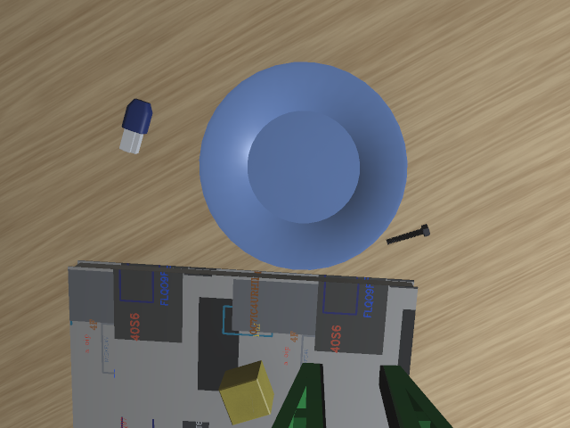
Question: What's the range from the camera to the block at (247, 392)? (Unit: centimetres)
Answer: ~36.3 cm.

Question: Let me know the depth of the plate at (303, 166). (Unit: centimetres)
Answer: ~37.2 cm.

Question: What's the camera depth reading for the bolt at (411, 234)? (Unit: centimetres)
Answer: ~37.4 cm.

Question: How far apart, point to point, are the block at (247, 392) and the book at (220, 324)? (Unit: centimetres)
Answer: ~5.2 cm.

